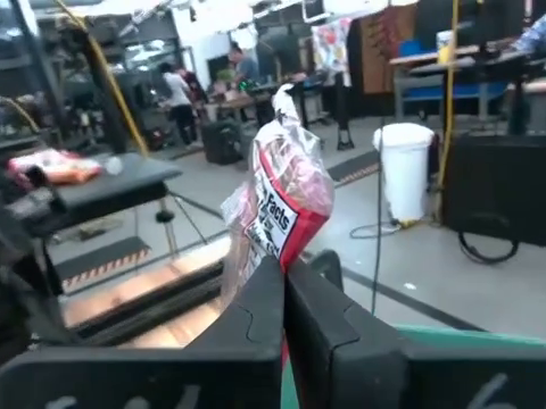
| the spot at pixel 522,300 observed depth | 165.5 centimetres |
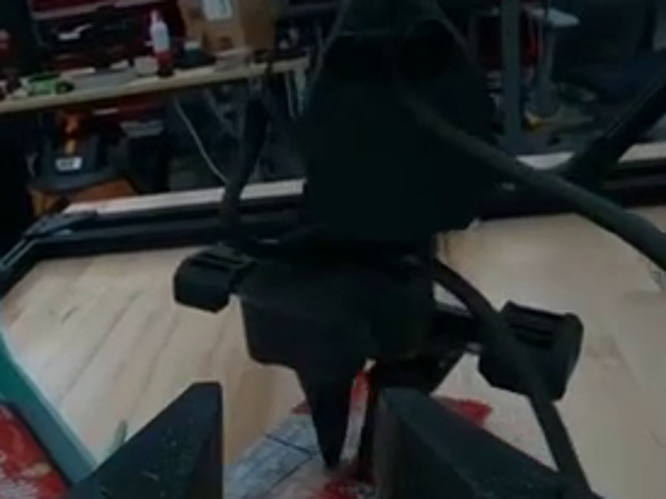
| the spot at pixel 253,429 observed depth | 45.1 centimetres |
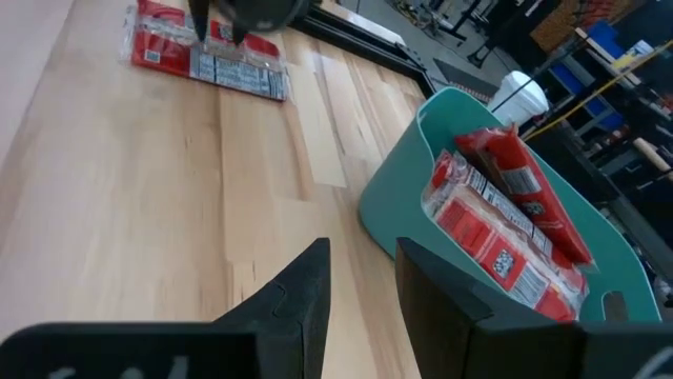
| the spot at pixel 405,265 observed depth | 9.3 centimetres |
